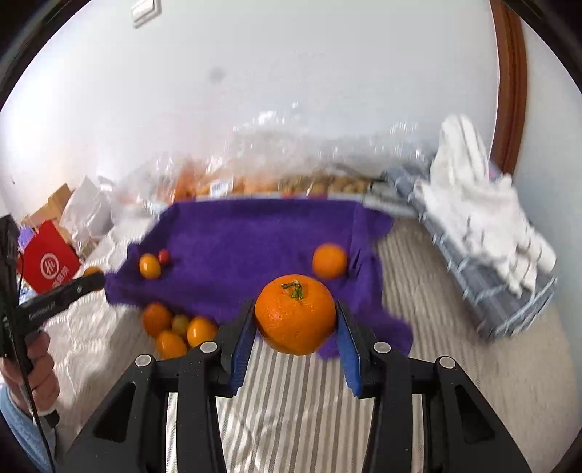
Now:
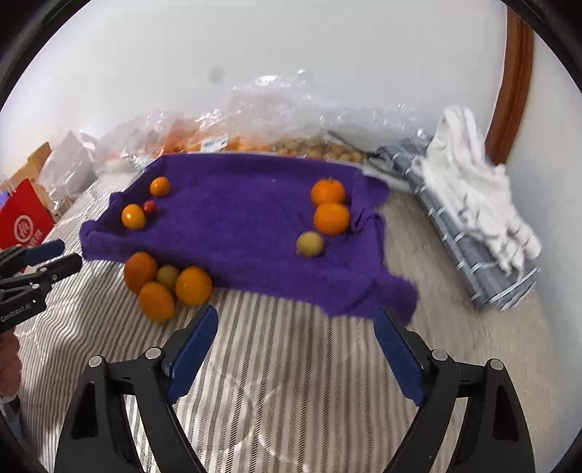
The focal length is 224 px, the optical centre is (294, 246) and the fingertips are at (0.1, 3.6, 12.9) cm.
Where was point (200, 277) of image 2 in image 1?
[208, 325]
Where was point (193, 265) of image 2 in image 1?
[202, 313]
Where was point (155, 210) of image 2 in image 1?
[169, 259]
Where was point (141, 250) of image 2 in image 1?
[158, 300]
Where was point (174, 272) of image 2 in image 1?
[185, 321]
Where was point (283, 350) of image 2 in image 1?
[280, 389]
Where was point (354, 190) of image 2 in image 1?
[353, 228]
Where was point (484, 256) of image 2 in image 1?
[492, 280]
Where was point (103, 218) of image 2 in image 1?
[123, 268]
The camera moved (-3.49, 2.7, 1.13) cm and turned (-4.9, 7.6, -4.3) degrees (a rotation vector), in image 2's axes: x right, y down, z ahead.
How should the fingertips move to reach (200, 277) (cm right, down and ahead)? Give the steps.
Same point in image 1: (208, 325)
Lens distortion: too large to triangulate
Depth by eye ≈ 17.4 cm
Right of the camera ≈ -7.8 cm
Down from the camera ≈ 2.5 cm
Offset = (right, down, depth) − fingertips = (-7.8, 2.5, 17.4) − (0.1, 3.6, 12.9) = (-7.9, -1.1, 4.5) cm
Is that point where the fingertips would close? no
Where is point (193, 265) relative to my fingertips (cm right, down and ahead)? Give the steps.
Same point in image 1: (202, 313)
Lens distortion: too large to triangulate
Depth by eye ≈ 18.2 cm
Right of the camera ≈ -8.9 cm
Down from the camera ≈ 1.6 cm
Offset = (right, down, depth) − fingertips = (-8.9, 1.6, 18.2) − (0.1, 3.6, 12.9) = (-9.0, -2.0, 5.3) cm
Is that point where the fingertips would close? no
